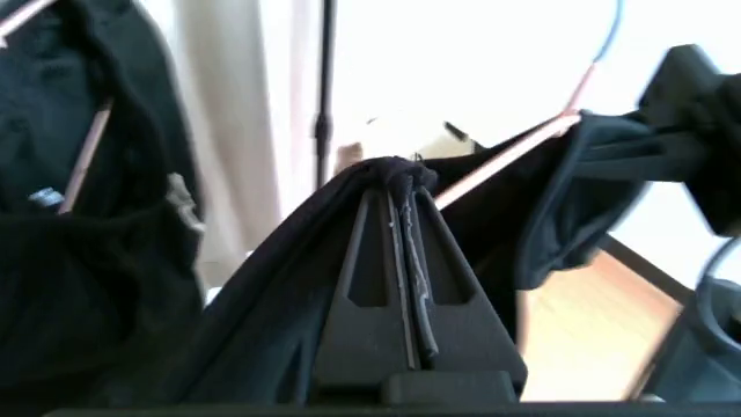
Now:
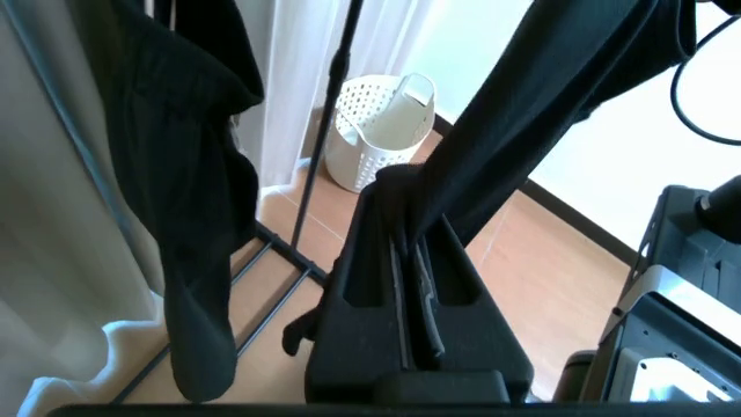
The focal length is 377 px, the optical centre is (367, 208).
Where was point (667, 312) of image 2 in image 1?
out of view
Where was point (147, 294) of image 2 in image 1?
hidden
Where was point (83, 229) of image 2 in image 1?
hidden
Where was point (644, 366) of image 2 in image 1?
out of view
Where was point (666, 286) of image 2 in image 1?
out of view
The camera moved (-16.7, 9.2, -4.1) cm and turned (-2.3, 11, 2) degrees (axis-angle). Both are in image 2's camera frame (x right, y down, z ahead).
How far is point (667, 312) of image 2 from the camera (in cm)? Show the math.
In image 1: out of view, so can't triangulate
Estimated depth ≈ 46.9 cm
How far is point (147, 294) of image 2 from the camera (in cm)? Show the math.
In image 1: hidden, so can't triangulate
Estimated depth ≈ 104.3 cm
